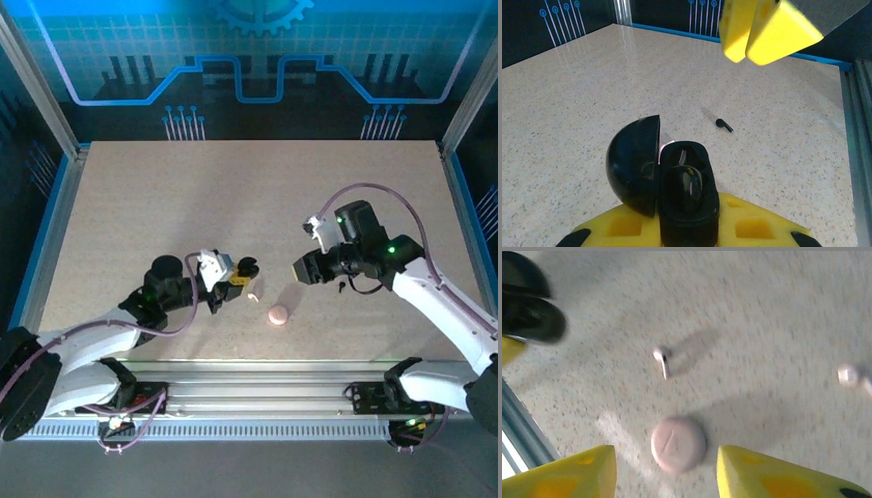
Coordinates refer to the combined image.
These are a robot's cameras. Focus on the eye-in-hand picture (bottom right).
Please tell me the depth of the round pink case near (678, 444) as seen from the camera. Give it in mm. 248
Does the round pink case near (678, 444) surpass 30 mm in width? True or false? True
